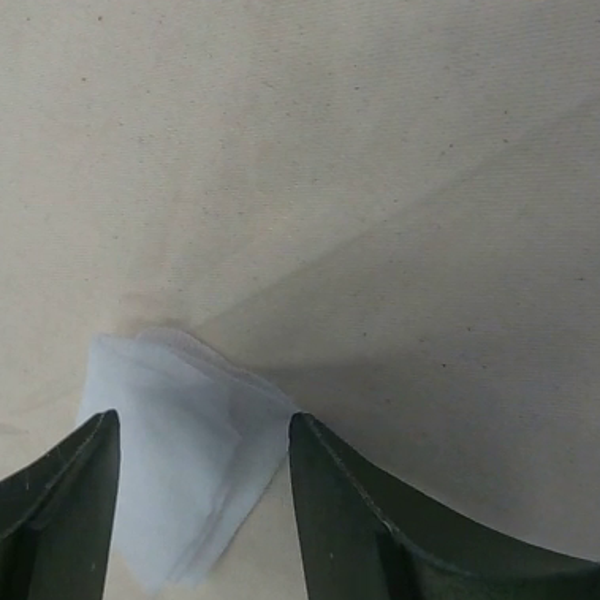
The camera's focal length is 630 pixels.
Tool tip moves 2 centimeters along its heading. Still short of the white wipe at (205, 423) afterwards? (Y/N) N
